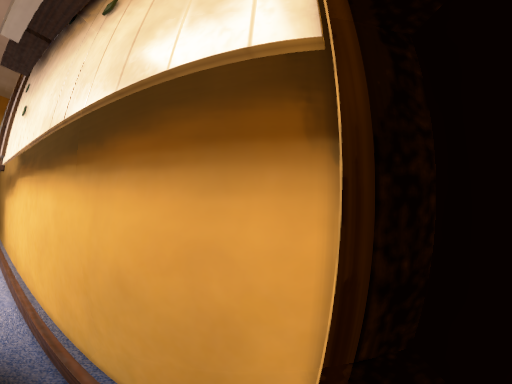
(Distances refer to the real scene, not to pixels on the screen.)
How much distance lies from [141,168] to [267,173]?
0.374 m

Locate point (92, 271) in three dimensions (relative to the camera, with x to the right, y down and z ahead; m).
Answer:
(-0.589, 0.286, 0.646)

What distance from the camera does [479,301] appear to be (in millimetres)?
64

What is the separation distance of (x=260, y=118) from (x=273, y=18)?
223 millimetres

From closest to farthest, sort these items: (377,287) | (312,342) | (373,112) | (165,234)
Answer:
1. (377,287)
2. (312,342)
3. (373,112)
4. (165,234)

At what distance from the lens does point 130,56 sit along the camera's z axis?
0.415 metres

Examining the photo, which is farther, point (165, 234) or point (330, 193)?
point (165, 234)

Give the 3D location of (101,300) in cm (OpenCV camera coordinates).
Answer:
(-54.3, 38.1, 61.6)

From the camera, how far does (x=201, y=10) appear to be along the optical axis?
35.2 centimetres

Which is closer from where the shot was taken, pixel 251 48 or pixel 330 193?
pixel 251 48

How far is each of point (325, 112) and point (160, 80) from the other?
334 mm

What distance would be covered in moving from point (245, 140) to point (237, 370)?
53.2cm

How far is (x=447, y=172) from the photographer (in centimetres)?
11.9

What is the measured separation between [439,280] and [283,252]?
323mm

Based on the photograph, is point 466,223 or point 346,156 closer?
point 466,223

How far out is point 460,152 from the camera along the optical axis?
9.9 cm

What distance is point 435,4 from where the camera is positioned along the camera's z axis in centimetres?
8.1

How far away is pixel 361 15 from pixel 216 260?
63.3 centimetres

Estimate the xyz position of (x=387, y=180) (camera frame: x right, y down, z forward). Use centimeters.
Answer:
(21.1, -1.8, 32.6)

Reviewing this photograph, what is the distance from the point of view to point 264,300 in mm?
426

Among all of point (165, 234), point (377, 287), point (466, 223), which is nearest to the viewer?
point (466, 223)

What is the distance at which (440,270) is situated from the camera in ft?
0.387

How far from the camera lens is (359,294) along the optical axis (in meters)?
0.432
